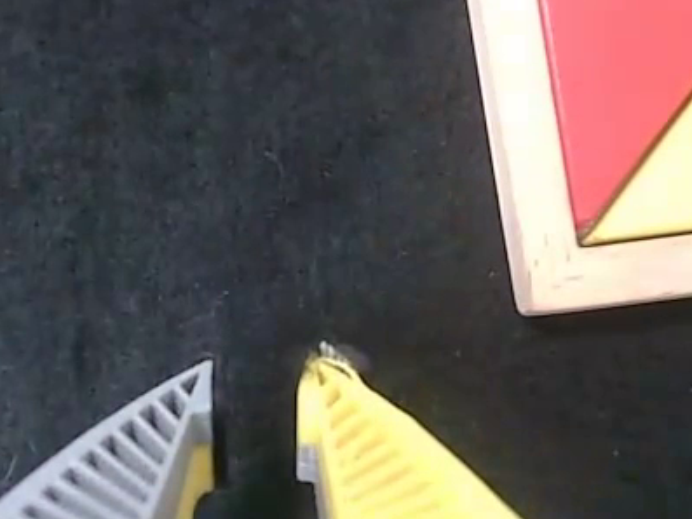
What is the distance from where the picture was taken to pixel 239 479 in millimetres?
134

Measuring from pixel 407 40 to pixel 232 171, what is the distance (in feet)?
0.13

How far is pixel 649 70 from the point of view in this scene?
0.14 meters

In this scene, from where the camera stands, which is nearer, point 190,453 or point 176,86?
point 190,453

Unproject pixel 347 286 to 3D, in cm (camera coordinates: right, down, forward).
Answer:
(0.0, 0.5, 13.9)

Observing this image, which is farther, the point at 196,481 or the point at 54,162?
the point at 54,162

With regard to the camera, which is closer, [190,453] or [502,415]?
[190,453]

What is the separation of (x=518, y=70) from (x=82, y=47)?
78 millimetres

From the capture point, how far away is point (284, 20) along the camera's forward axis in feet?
0.47

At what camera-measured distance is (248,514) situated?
134 mm

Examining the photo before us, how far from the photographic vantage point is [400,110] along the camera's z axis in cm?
14.3

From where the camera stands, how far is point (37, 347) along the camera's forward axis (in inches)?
5.28

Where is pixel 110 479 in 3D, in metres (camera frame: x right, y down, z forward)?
(-0.030, 0.028, 0.099)

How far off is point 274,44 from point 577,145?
0.06m

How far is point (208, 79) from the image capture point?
141 mm

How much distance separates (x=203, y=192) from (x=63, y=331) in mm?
35

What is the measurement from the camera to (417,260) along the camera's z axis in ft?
0.46

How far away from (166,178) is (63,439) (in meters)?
0.05

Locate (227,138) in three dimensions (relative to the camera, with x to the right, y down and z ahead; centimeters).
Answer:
(-2.1, -2.2, 14.0)

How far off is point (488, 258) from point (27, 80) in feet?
0.29

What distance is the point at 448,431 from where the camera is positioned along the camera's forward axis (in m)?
0.14
